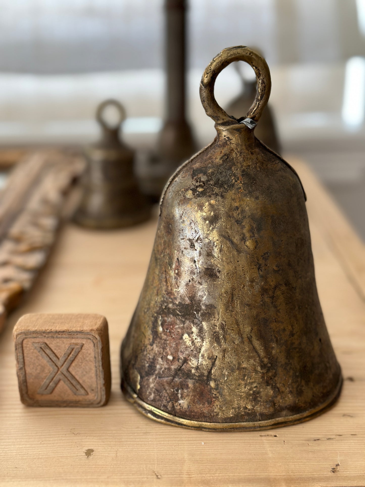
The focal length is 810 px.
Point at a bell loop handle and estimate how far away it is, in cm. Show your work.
Position in the image: (220, 67)
Endpoints: (221, 123), (249, 48)
Size in pixels = √((249 − 221)² + (123 − 48)²) = 80 px
Real size ≈ 3.1 cm
Depth = focal length × real size ÷ size in pixels = 810 × 3.1 ÷ 80 = 31.4 cm
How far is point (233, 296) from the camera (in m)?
0.323
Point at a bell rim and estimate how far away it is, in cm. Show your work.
Position in the image: (228, 427)
Endpoints: (127, 400), (327, 409)
Size in pixels = √((327 − 127)² + (409 − 400)²) = 200 px
Real size ≈ 8.3 cm
Depth = focal length × real size ÷ size in pixels = 810 × 8.3 ÷ 200 = 33.6 cm
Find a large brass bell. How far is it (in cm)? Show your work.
Position in the image: (232, 288)
Endpoints: (226, 429), (238, 46)
Size in pixels = √((238 − 226)² + (429 − 46)²) = 383 px
Real size ≈ 15.5 cm
Depth = focal length × real size ÷ size in pixels = 810 × 15.5 ÷ 383 = 32.8 cm
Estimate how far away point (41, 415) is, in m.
0.347
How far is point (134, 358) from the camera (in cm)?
35.2
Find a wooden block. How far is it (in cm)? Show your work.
Position in the image: (63, 360)
Endpoints: (17, 323), (108, 397)
Size in pixels = √((108 − 17)² + (397 − 323)²) = 117 px
Real size ≈ 4.9 cm
Depth = focal length × real size ÷ size in pixels = 810 × 4.9 ÷ 117 = 33.9 cm
